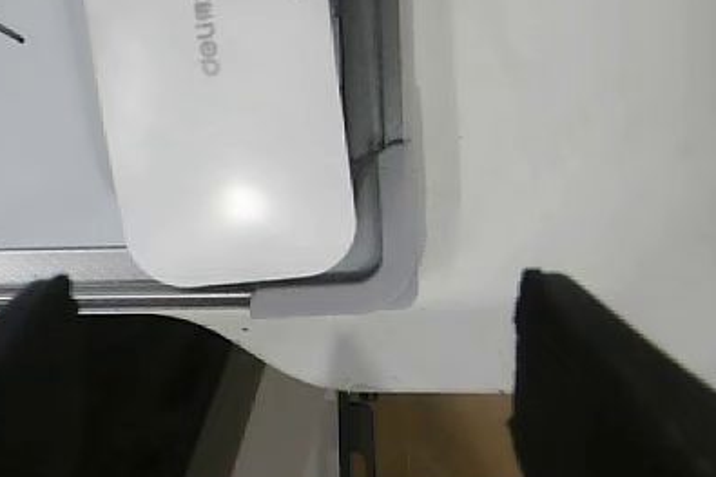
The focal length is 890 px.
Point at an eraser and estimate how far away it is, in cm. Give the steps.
Pixel: (207, 17)
Edges: (89, 37), (330, 8)
Apparent size = sqrt((330 - 89)^2 + (37 - 8)^2) = 243 px
Actual size: about 5.9 cm
Depth = focal length * actual size / apparent size = 890 * 5.9 / 243 = 21.6 cm
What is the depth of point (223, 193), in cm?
21.9
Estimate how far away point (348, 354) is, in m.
0.264
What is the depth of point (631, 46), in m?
0.241
